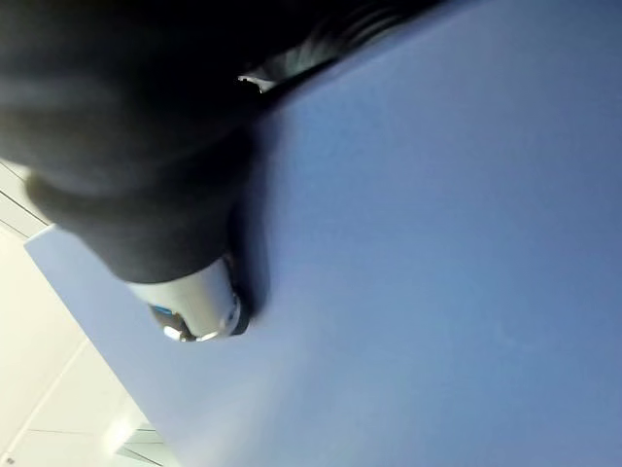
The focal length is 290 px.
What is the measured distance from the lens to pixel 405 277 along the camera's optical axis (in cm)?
7.4

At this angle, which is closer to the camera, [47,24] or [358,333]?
[47,24]

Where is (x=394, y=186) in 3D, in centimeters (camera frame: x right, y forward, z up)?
(2.1, 6.8, 1.3)

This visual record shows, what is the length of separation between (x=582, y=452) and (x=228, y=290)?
11.0 cm

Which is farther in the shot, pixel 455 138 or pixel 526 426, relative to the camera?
pixel 526 426

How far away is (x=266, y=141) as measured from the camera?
7.4 centimetres

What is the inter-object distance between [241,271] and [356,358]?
1.70 inches

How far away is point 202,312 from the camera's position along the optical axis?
8.3 centimetres

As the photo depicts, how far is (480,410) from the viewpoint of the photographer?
8.3 centimetres

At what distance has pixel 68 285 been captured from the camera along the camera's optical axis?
12.9cm

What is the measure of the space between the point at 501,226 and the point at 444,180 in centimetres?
1.6

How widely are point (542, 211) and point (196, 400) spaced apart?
141 mm

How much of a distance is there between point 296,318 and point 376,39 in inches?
2.88

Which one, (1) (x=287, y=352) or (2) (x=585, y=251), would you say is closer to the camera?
(2) (x=585, y=251)

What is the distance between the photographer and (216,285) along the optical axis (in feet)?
0.269

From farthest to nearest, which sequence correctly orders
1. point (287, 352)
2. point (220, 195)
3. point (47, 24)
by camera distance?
1. point (287, 352)
2. point (220, 195)
3. point (47, 24)

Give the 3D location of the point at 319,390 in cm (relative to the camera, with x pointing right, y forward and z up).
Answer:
(0.6, 9.8, -4.9)

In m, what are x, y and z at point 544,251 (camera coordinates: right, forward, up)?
(0.053, 0.064, -0.002)

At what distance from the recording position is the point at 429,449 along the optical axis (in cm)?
9.4

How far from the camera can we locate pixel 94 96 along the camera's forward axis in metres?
0.052

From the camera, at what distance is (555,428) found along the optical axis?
7.9 centimetres

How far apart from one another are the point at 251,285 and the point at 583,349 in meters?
0.087

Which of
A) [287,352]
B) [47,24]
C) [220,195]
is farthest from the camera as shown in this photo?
[287,352]
